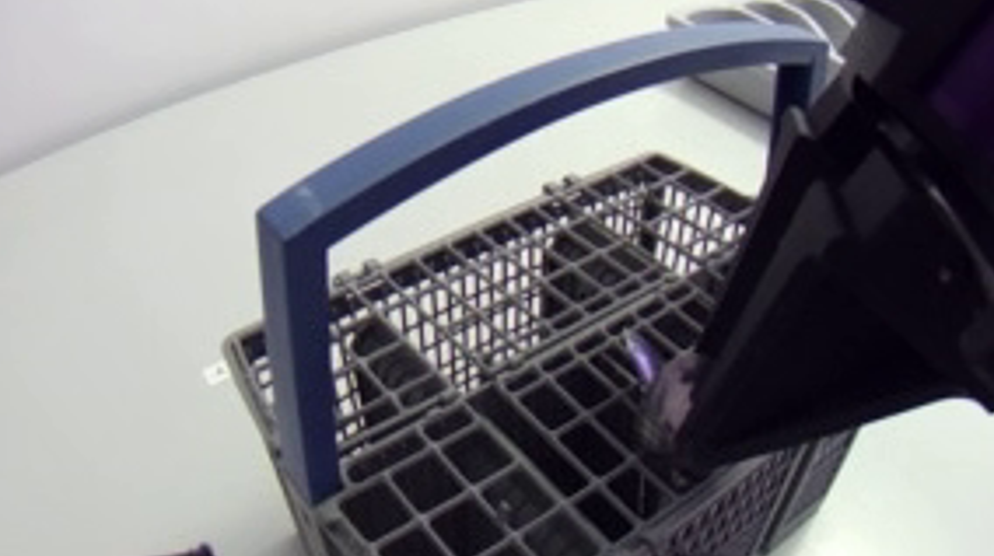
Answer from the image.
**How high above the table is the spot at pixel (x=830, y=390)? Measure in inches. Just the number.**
7.5

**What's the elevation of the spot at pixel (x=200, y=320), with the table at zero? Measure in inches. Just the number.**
0.0

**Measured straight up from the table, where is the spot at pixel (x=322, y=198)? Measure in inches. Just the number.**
8.2

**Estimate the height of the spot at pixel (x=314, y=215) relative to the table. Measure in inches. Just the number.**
8.2

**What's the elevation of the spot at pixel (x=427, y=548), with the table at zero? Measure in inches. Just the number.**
4.6

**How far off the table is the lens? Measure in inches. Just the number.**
12.0

